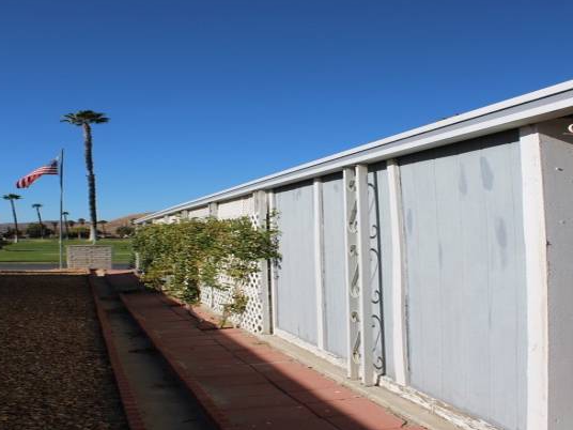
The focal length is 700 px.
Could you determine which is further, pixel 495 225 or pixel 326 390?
pixel 326 390

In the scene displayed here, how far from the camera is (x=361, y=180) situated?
6.59 m

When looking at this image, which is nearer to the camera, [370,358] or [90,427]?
[90,427]

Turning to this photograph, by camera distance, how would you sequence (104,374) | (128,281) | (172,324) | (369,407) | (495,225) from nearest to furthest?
1. (495,225)
2. (369,407)
3. (104,374)
4. (172,324)
5. (128,281)

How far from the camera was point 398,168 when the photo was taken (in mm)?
6051

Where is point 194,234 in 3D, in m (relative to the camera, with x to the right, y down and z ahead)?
(-1.58, 0.34, 11.92)

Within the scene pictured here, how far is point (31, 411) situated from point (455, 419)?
3424 mm

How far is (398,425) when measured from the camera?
5.23 metres

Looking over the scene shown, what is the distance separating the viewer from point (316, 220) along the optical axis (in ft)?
26.6

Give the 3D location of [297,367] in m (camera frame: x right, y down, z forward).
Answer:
(0.12, 1.68, 7.70)

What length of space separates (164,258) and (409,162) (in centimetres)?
926

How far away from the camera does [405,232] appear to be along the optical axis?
233 inches

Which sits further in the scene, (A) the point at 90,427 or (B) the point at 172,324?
(B) the point at 172,324

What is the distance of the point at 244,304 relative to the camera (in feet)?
36.0

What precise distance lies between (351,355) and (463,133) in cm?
294

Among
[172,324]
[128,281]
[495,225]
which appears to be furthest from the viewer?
[128,281]

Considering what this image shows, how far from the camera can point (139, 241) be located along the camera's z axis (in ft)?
66.0

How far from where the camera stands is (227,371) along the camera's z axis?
7629mm

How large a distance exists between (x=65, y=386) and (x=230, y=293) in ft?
15.9

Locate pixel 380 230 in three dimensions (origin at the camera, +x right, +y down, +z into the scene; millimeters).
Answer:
(870, 144, 6453)

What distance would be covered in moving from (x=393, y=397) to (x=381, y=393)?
0.20 m

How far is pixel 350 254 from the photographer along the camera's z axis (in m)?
6.78

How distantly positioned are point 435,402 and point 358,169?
2292mm
